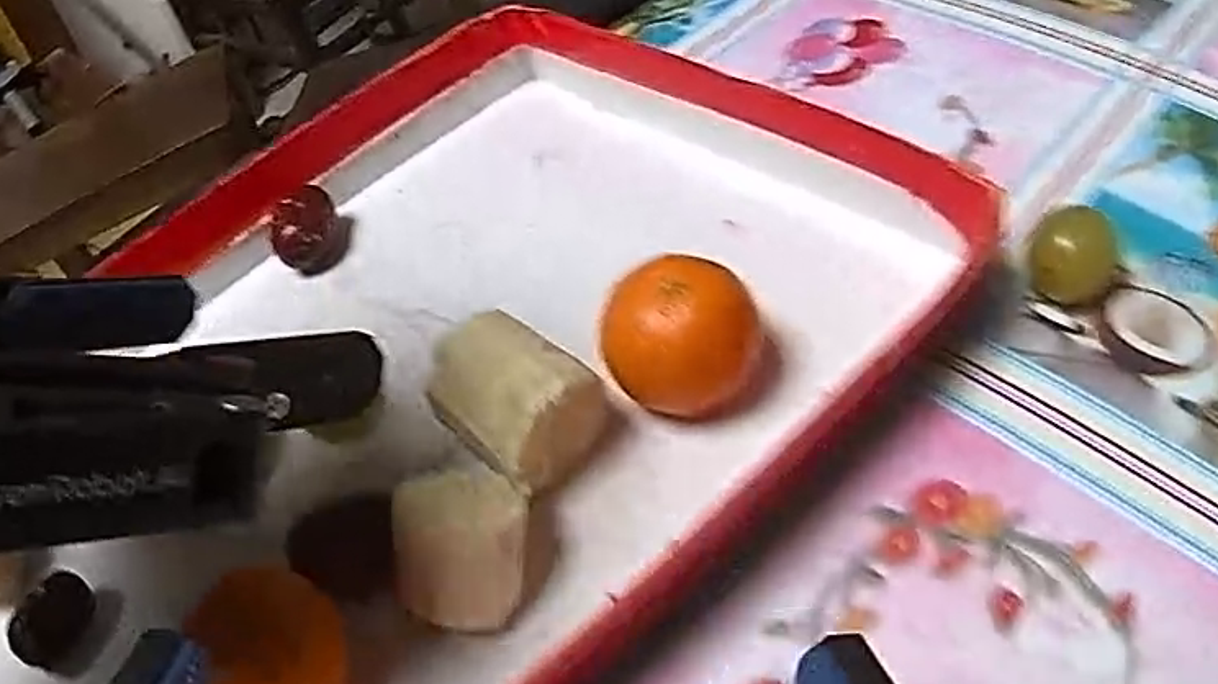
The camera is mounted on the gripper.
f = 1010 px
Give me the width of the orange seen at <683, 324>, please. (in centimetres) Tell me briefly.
The orange seen at <683, 324> measures 4cm across.
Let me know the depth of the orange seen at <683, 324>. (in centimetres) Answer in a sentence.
The estimated depth of the orange seen at <683, 324> from the camera is 22cm.
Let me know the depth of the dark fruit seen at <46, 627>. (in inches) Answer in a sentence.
Looking through the camera, the dark fruit seen at <46, 627> is about 9in away.
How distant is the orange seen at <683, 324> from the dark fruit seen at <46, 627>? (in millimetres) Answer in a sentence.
A straight line from the dark fruit seen at <46, 627> to the orange seen at <683, 324> would be 172mm long.
